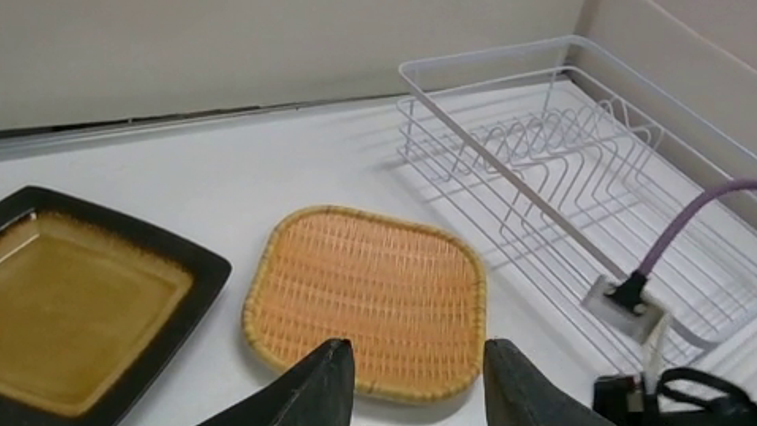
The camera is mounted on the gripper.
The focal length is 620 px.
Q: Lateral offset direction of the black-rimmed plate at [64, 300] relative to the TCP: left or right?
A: left
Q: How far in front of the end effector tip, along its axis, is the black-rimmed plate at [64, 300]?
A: 19.8 centimetres
